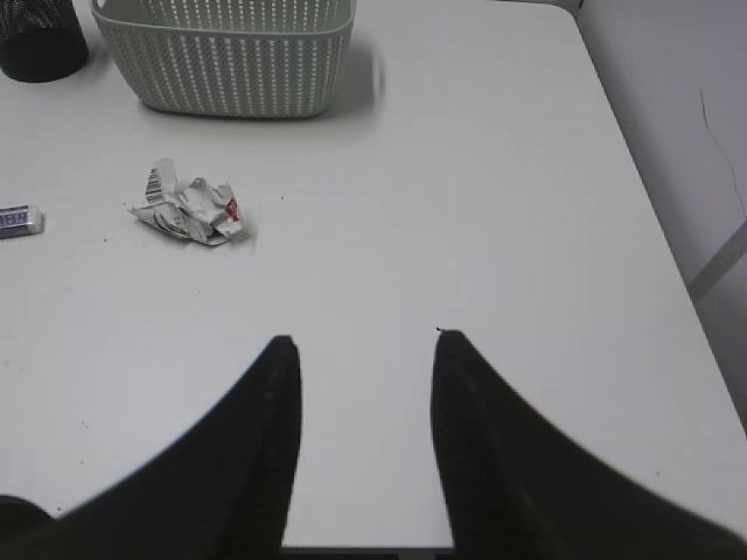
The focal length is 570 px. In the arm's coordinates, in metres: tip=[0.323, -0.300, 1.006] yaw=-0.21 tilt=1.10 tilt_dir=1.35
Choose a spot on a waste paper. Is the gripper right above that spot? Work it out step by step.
Waste paper: at (188, 209)
Where the gripper would land: below the image
Offset right in the image ≈ -0.120 m
Offset up in the image ≈ 0.231 m
Image right, in the arm's axes = (cos(yaw), sin(yaw)) = (cos(-0.21), sin(-0.21)) = (0.978, -0.208)
Image up, in the arm's axes = (-sin(yaw), cos(yaw)) = (0.208, 0.978)
Move = offset right × image right + offset up × image up = -0.120 × (0.978, -0.208) + 0.231 × (0.208, 0.978) = (-0.069, 0.251) m
New position = tip + move = (0.323, -0.300) + (-0.069, 0.251) = (0.254, -0.049) m
Distance to move = √((-0.069)² + 0.251²) = 0.260 m
Lined up (within 0.02 m)? 0.260 ≥ 0.02, so no
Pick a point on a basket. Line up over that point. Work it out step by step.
Basket: at (223, 70)
Where the gripper would land: below the image
Offset right in the image ≈ -0.105 m
Offset up in the image ≈ 0.349 m
Image right, in the arm's axes = (cos(yaw), sin(yaw)) = (cos(-0.21), sin(-0.21)) = (0.978, -0.208)
Image up, in the arm's axes = (-sin(yaw), cos(yaw)) = (0.208, 0.978)
Move = offset right × image right + offset up × image up = -0.105 × (0.978, -0.208) + 0.349 × (0.208, 0.978) = (-0.030, 0.363) m
New position = tip + move = (0.323, -0.300) + (-0.030, 0.363) = (0.293, 0.063) m
Distance to move = √((-0.030)² + 0.363²) = 0.364 m
Lined up before the move (within 0.02 m)? 0.364 ≥ 0.02, so no
